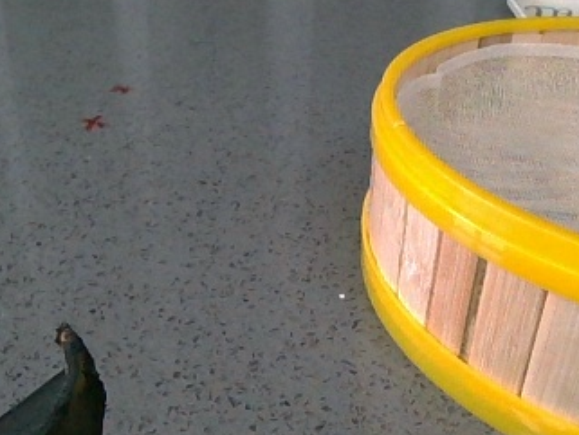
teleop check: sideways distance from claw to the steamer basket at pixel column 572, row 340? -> Right by 51 mm.
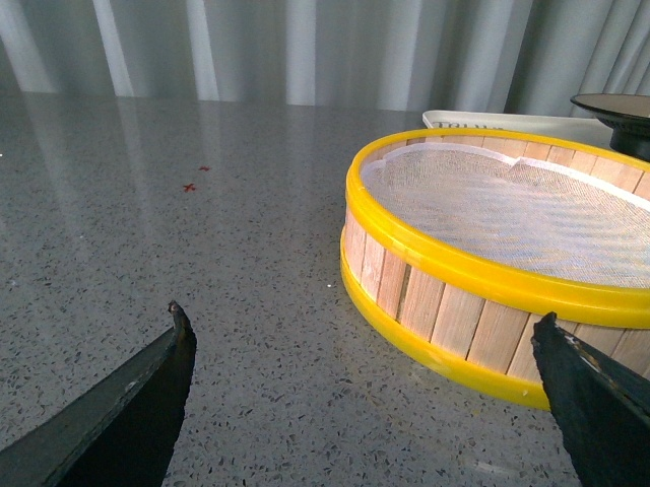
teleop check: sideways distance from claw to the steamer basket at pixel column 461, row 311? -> Right by 52 mm.
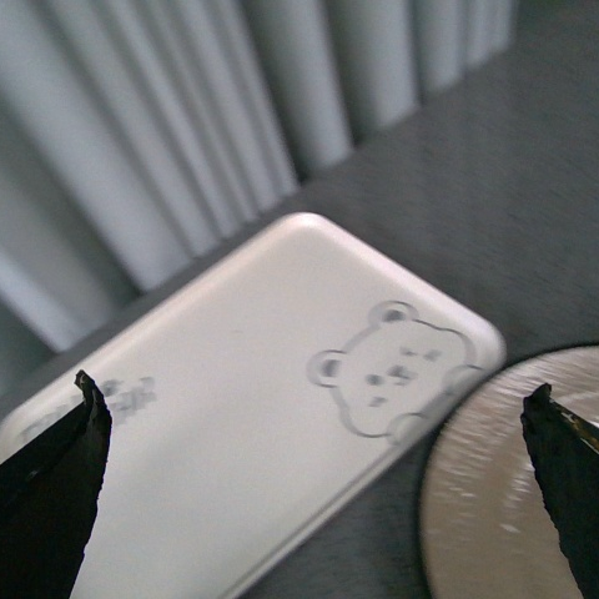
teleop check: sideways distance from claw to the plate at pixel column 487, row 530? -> Right by 105 mm.
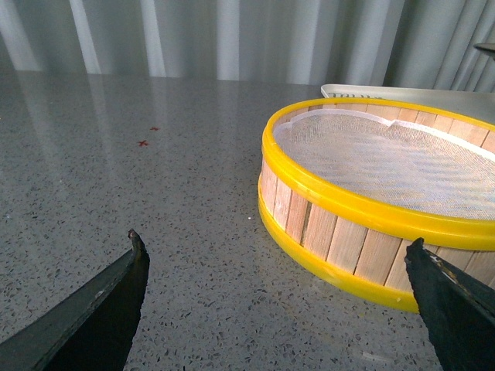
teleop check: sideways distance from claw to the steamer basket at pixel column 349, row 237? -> Right by 51 mm.
